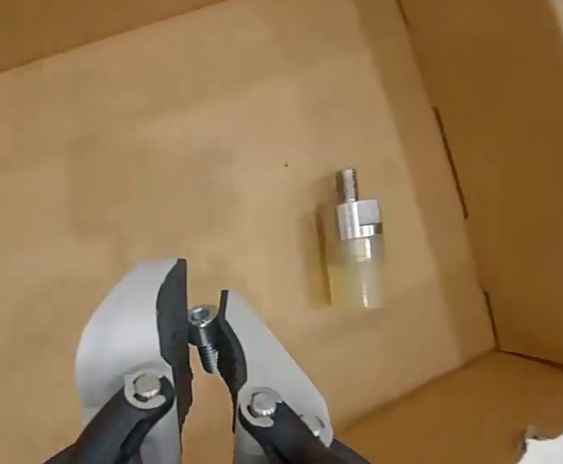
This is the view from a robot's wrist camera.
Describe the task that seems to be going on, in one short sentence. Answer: The gripper seems to be picking up or placing a small metal part in a box.
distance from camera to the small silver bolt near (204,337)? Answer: It's 4.8 inches away.
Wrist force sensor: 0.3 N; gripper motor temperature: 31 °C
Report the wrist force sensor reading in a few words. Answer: 0.3 N
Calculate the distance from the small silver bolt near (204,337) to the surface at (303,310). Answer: Estimated: 3.0 inches.
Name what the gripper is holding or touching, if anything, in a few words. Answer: A small metal bolt
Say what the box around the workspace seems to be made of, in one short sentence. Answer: The box seems to be made of brown cardboard.
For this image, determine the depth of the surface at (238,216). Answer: 7.2 inches, roughly.
